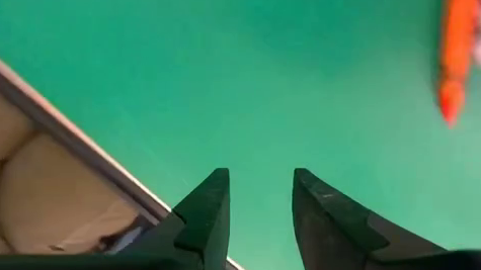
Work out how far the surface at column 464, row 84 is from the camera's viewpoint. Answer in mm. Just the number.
130
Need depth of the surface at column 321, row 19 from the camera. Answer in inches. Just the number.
5.3
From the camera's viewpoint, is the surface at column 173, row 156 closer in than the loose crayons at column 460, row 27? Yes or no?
No.
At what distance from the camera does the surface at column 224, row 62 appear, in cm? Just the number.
15.7
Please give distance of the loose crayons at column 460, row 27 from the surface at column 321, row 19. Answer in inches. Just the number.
1.9
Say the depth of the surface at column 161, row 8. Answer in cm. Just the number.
15.2
